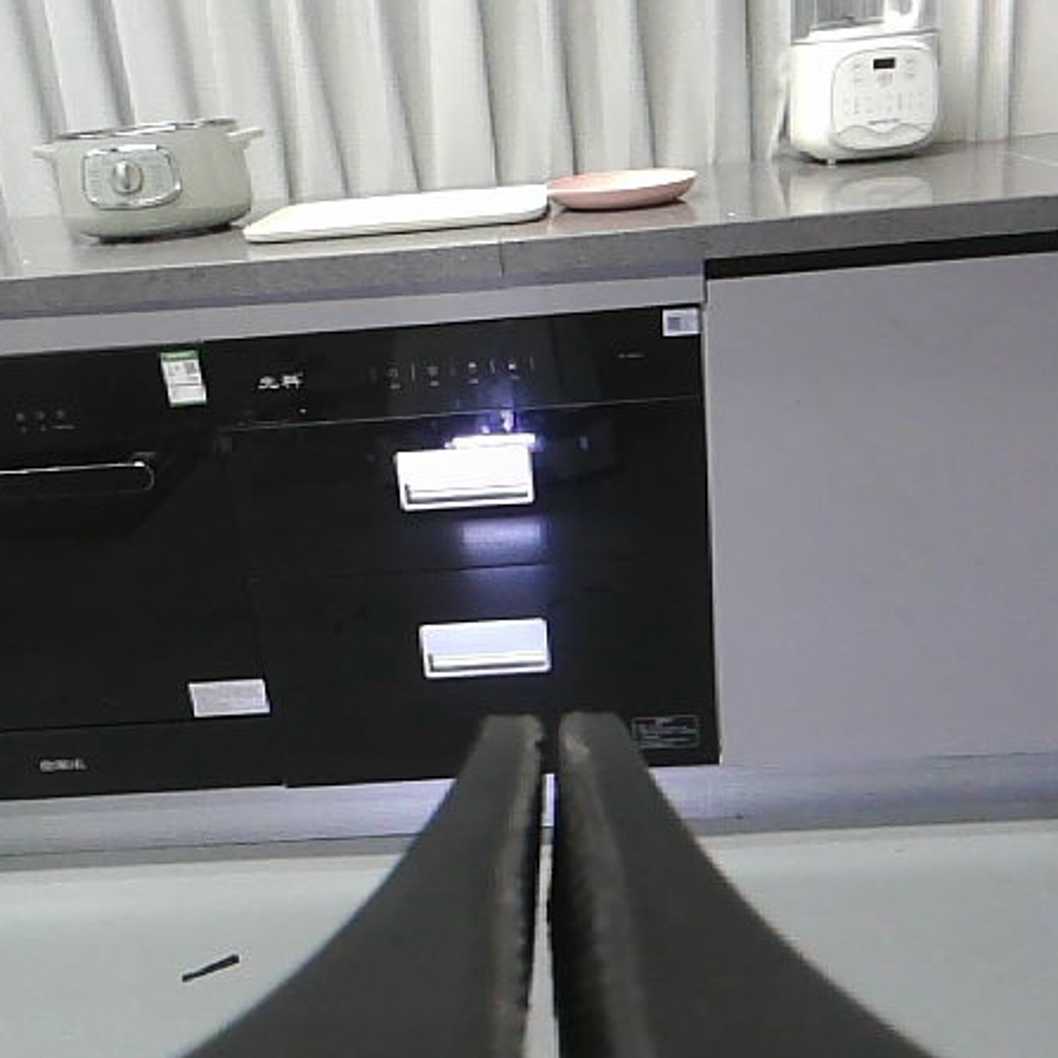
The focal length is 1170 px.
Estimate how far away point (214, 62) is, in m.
1.856
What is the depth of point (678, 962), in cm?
7.4
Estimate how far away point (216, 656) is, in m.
1.539
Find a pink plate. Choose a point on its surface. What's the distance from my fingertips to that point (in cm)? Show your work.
Where the fingertips would meet: pixel (552, 805), depth ≈ 12.0 cm
Pink plate: pixel (640, 185), depth ≈ 142.9 cm
Ahead = object depth − fingertip depth = 142.9 − 12.0 = 130.9 cm
Right of the fingertips ≈ 10.8 cm
Down from the fingertips ≈ -42.6 cm
Total distance = √(ahead² + right² + down²) = √(130.9² + 10.8² + (-42.6)²) = 138.1 cm
